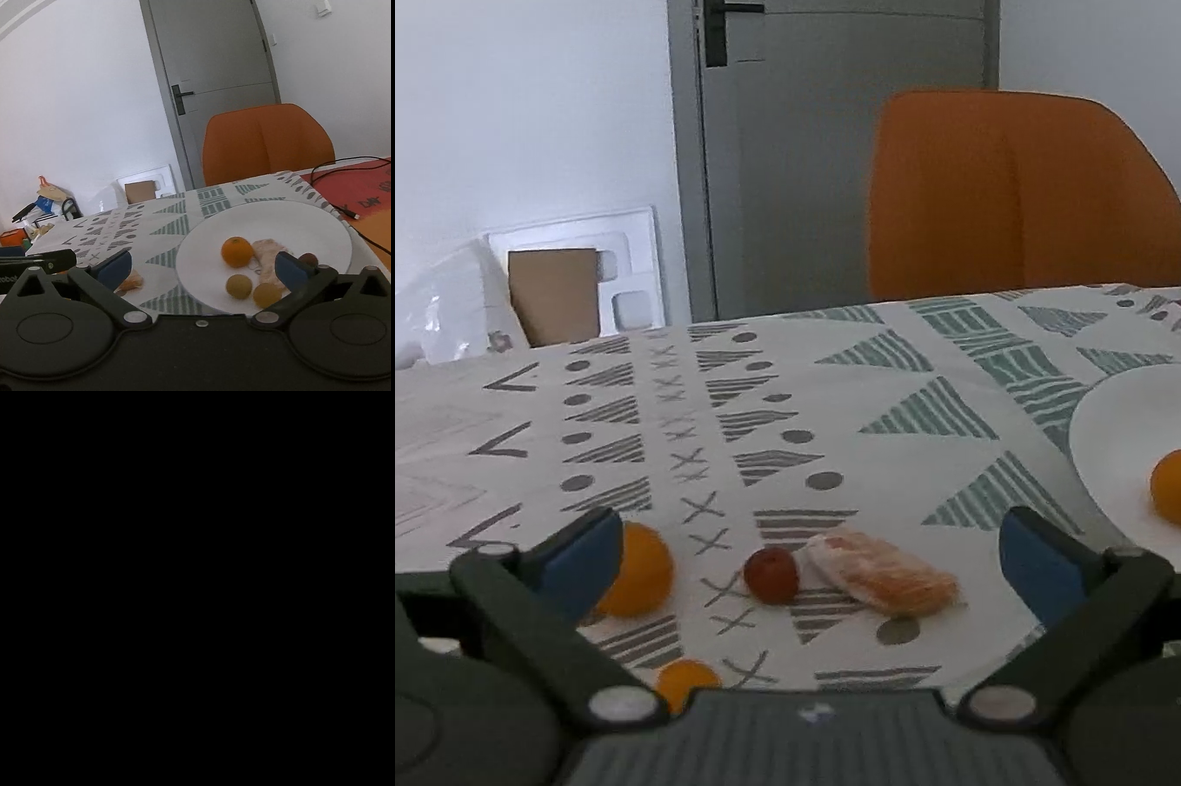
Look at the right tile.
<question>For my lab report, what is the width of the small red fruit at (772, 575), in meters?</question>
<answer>0.024 meters</answer>
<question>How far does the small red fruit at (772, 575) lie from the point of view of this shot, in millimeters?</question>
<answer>257 millimeters</answer>
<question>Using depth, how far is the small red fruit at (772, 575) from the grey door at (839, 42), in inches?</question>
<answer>61.0 inches</answer>
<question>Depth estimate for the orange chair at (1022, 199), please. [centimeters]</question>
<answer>80.1 centimeters</answer>
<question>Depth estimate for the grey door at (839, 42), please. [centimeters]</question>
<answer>151.4 centimeters</answer>
